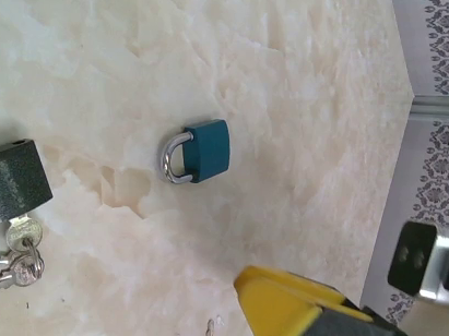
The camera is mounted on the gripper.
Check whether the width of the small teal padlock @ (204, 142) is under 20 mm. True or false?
False.
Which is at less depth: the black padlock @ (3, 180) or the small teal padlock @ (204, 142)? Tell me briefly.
The black padlock is closer to the camera.
